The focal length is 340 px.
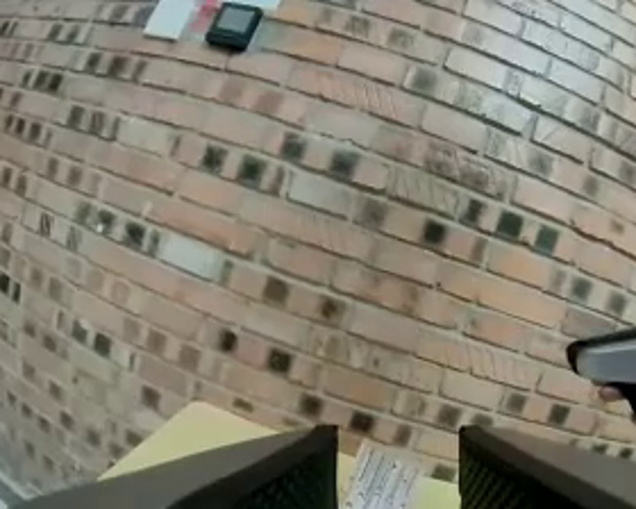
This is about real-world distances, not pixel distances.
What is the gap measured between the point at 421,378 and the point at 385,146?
408mm

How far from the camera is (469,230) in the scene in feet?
1.749

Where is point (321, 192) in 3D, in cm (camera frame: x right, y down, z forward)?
(0.4, -10.6, 57.8)

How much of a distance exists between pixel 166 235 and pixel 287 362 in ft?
1.056

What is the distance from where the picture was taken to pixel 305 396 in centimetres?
59.6

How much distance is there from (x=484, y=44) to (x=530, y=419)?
27.88 inches

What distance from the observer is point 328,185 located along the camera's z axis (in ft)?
1.887

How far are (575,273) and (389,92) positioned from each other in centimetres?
46.4

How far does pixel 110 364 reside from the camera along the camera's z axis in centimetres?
67.5

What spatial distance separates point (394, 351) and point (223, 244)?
0.353m

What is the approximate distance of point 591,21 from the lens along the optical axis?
0.467m

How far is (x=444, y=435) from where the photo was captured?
0.551 meters

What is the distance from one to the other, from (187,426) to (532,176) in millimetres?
735

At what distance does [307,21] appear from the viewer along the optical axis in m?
0.573

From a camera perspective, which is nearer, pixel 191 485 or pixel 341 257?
pixel 191 485

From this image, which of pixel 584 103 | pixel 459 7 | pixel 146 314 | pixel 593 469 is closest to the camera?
pixel 593 469

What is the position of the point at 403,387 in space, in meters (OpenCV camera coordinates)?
(0.145, 0.236, 0.563)

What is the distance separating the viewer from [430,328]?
55.1 centimetres

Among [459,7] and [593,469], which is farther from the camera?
[459,7]

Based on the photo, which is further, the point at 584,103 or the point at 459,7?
the point at 459,7

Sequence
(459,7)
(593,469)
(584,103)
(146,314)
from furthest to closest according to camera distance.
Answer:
(146,314) → (459,7) → (584,103) → (593,469)

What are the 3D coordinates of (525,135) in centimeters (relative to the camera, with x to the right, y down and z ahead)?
(35.3, -21.5, 50.8)

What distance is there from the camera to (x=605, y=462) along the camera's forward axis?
5.0 centimetres
